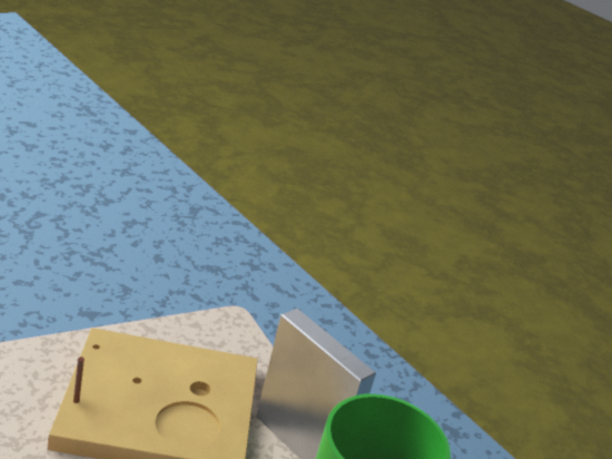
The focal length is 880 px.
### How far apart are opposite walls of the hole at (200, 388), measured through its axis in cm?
1.8 cm

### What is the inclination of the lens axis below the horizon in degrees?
31 degrees

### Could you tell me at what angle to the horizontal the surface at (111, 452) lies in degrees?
90 degrees

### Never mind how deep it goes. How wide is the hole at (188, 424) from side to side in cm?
5.1 cm

